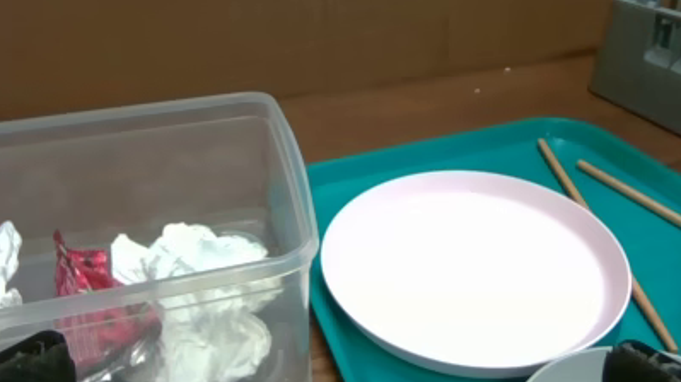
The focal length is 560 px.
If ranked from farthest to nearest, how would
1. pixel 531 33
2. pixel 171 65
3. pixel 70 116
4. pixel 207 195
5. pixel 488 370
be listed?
pixel 531 33
pixel 171 65
pixel 207 195
pixel 70 116
pixel 488 370

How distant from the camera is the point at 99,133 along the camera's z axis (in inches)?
13.67

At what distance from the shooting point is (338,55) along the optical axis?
60.8 cm

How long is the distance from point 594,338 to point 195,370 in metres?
0.205

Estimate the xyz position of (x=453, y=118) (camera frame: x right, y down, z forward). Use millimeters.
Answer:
(113, -73, 558)

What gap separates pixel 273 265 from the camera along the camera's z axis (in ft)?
0.722

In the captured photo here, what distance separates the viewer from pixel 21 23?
20.22 inches

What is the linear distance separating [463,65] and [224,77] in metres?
0.280

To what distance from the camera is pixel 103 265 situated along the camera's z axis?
1.097 ft

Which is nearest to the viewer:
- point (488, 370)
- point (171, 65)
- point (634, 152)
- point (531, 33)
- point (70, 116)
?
point (488, 370)

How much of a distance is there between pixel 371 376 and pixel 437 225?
13.4 centimetres

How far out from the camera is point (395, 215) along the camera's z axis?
400 millimetres

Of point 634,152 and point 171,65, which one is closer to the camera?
point 634,152

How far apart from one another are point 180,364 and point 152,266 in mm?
73

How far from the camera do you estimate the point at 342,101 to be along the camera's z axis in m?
0.605

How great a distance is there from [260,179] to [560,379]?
0.230 m

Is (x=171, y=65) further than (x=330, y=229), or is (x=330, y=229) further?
(x=171, y=65)

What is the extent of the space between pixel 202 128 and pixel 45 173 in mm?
103

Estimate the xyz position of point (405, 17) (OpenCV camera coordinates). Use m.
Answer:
(0.071, -0.192, 0.606)

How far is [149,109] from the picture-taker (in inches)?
13.82

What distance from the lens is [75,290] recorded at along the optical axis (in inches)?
12.52

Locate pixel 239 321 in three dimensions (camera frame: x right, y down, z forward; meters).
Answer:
(-0.046, 0.059, 0.254)
